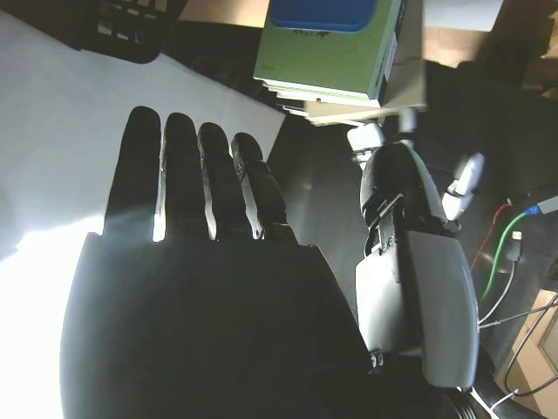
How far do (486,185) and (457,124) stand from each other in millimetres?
213

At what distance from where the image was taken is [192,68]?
1.747ft

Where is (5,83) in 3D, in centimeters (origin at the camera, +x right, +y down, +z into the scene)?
(-31.4, -16.3, 30.7)

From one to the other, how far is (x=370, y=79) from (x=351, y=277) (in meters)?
0.661

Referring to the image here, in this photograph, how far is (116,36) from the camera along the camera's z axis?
359 millimetres

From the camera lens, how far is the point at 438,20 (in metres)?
0.661

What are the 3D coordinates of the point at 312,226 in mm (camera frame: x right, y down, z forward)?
(81, -11, 965)

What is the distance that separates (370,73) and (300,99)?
0.142 m

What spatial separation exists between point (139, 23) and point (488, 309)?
1072mm

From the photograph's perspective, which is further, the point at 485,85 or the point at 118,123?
the point at 485,85

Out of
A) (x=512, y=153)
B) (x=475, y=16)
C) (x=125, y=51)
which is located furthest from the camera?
(x=512, y=153)

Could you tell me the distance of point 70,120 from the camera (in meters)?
0.377

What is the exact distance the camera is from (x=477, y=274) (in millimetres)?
882

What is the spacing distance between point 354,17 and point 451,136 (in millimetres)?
653

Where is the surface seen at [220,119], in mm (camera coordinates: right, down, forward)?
(-149, -243, 635)

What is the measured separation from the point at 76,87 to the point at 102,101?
3.9 cm

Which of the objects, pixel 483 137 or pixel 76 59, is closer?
pixel 76 59

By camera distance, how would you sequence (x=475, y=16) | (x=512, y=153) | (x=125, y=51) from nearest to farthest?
(x=125, y=51)
(x=475, y=16)
(x=512, y=153)

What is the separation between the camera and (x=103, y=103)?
41.0 cm

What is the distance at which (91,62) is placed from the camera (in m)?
0.378

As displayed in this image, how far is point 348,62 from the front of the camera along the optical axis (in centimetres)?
40.6

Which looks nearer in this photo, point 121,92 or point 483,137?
point 121,92

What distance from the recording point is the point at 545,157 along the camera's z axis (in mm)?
880
